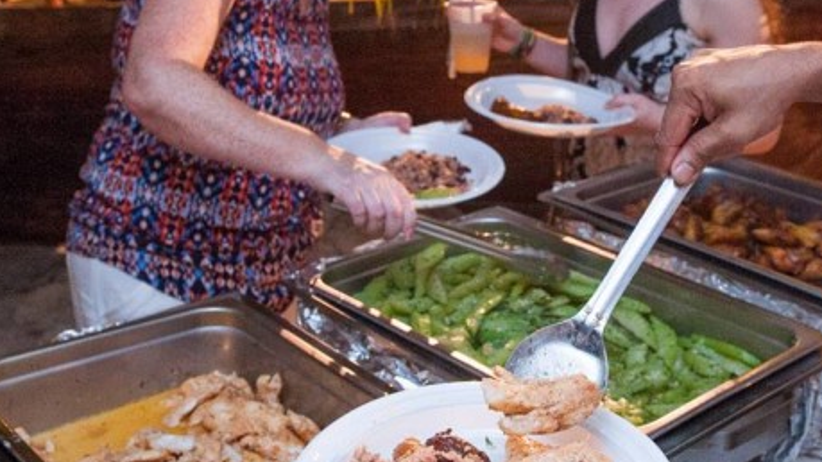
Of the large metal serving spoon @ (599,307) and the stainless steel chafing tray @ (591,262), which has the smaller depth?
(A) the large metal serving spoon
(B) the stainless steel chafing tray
A

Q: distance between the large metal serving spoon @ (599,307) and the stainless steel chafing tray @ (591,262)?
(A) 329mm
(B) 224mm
A

